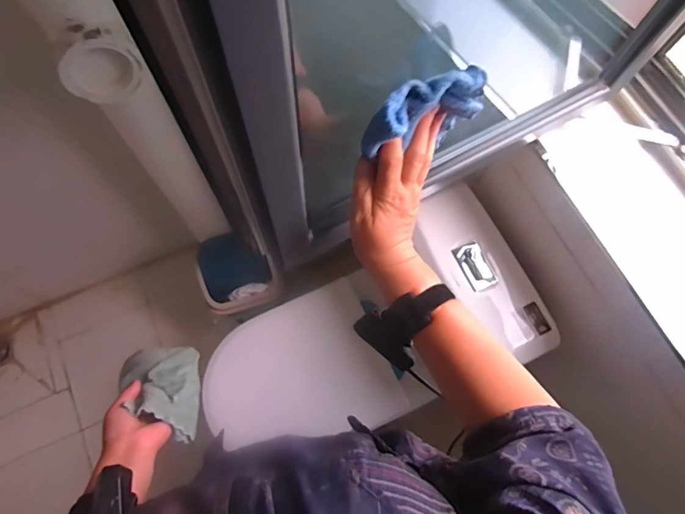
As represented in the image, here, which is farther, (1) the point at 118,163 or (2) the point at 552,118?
(1) the point at 118,163

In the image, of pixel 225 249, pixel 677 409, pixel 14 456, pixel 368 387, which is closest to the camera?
pixel 677 409

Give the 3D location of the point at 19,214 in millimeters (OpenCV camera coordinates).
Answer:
(-866, -114, 1155)

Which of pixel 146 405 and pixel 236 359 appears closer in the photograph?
pixel 146 405

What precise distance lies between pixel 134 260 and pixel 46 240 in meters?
0.27

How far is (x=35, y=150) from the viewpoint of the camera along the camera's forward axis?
1050 mm

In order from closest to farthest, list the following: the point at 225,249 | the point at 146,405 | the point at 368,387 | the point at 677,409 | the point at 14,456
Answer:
the point at 146,405, the point at 677,409, the point at 368,387, the point at 225,249, the point at 14,456

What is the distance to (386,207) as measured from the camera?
39.6 cm

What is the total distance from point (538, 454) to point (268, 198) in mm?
281

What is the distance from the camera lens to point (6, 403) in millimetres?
1411

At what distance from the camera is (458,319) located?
0.39m

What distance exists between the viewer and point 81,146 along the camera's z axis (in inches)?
43.14

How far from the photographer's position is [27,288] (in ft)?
4.62

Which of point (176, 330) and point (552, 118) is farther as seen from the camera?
point (176, 330)

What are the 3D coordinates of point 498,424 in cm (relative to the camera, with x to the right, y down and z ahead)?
(12.6, 13.5, 34.9)

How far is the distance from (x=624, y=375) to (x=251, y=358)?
2.442 ft

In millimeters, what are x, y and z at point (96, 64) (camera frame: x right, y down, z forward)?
(-338, -265, 593)

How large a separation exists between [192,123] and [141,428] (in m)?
0.40

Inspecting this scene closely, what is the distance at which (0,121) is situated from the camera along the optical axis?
0.96m

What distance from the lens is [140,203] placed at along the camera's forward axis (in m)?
1.28

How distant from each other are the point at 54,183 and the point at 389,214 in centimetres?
109.4

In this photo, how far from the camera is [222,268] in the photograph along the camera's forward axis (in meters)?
1.18
